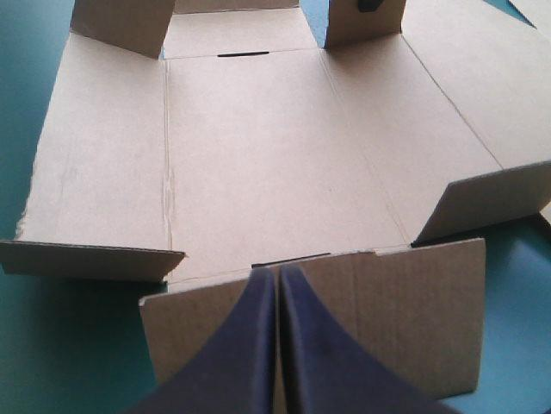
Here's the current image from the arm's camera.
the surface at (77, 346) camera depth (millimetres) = 276
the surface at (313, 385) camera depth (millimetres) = 65
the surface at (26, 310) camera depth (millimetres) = 293
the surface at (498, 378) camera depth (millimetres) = 260
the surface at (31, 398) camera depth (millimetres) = 257
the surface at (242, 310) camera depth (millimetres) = 91
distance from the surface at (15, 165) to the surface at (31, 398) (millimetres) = 210
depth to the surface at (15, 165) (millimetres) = 382
